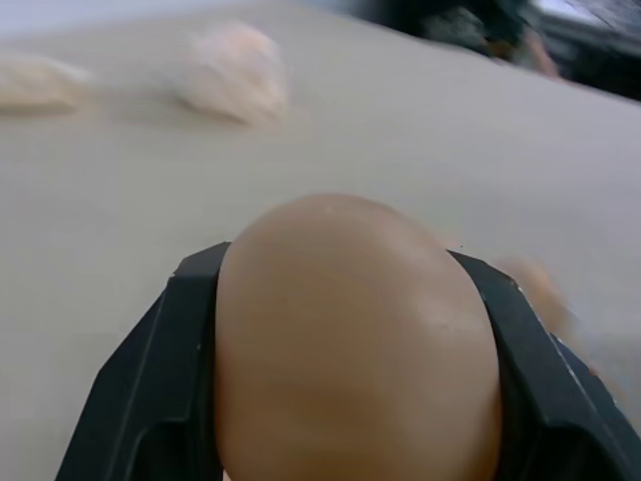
Prompt: Quick one: depth of the spot at pixel (x=234, y=258)?
Response: 7.4 cm.

Prompt: the depth at the spot at pixel (x=339, y=24)?
Response: 83.1 cm.

Prompt: Give me the depth of the spot at pixel (x=481, y=324).
Response: 7.0 cm.

